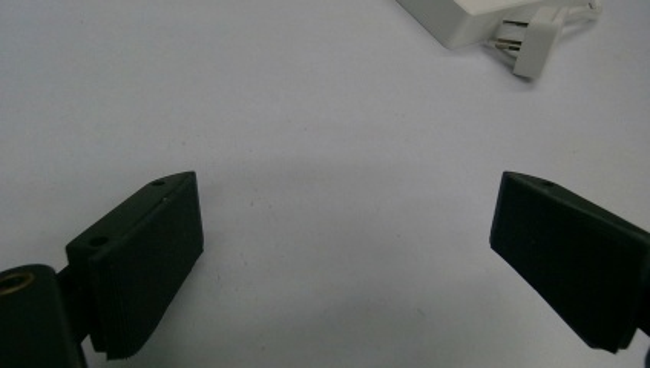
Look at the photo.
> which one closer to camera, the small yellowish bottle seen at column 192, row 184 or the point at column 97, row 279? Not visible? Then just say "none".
none
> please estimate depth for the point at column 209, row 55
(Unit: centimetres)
14.9 cm
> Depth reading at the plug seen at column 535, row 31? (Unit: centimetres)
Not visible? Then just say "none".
18.9 cm
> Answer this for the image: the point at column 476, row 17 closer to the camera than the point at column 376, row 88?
No
